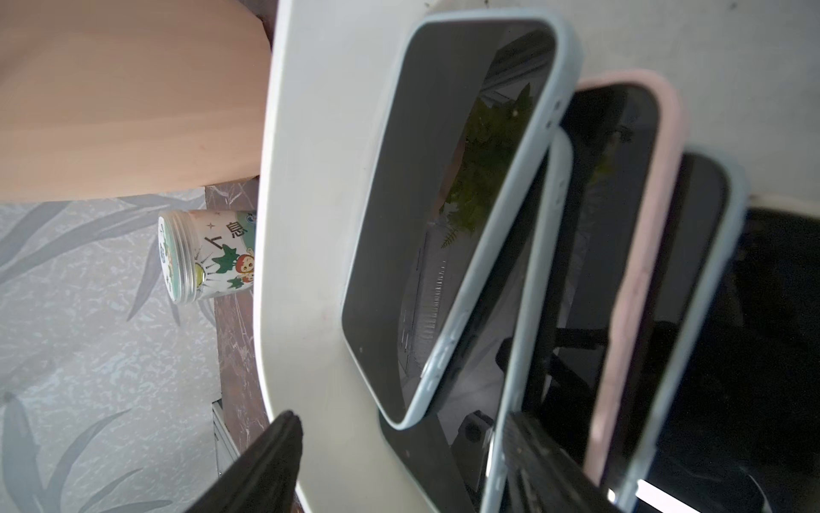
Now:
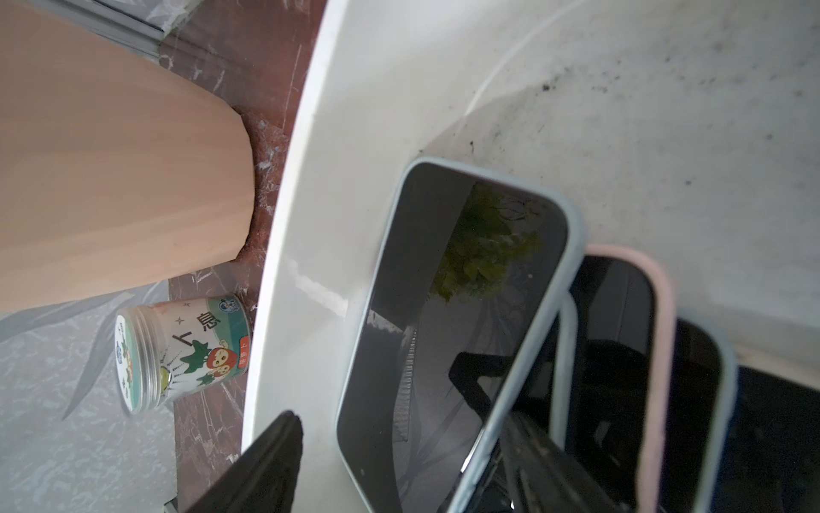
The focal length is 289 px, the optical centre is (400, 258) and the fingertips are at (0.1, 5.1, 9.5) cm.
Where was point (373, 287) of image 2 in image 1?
[372, 183]
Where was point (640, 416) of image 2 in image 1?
[628, 249]
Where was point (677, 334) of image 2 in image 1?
[681, 164]
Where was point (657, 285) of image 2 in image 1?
[662, 101]
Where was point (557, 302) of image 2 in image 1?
[543, 136]
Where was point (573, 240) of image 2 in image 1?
[560, 57]
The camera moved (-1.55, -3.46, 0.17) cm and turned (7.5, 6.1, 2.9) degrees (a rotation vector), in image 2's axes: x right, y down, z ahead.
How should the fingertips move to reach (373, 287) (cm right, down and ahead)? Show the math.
In image 1: (372, 183)
Lens distortion: small, but non-square pixels can throw off triangulation
Depth by eye ≈ 13.7 cm
Right of the camera = (x − centre x) × depth / focal length = (373 − 400) × 13.7 / 289 = -1.3 cm
Down from the camera = (y − centre y) × depth / focal length = (287 − 258) × 13.7 / 289 = 1.4 cm
From the fingertips = (right, down, depth) − fingertips = (-1.3, 1.4, 13.7) − (0.1, 5.1, 9.5) = (-1.4, -3.7, 4.2) cm
Between the fingers? no
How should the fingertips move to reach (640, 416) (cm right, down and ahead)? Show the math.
In image 1: (628, 249)
Lens distortion: small, but non-square pixels can throw off triangulation
Depth by eye ≈ 8.0 cm
Right of the camera ≈ 6.7 cm
Down from the camera ≈ 4.1 cm
From the fingertips = (right, down, depth) − fingertips = (6.7, 4.1, 8.0) − (0.1, 5.1, 9.5) = (6.6, -1.0, -1.5) cm
Between the fingers? no
